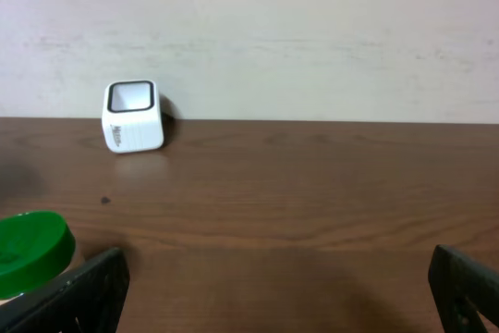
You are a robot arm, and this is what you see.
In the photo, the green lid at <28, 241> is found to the left of the gripper.
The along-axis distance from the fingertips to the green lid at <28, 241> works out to 9.5 centimeters.
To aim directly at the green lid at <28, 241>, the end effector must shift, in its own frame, down.
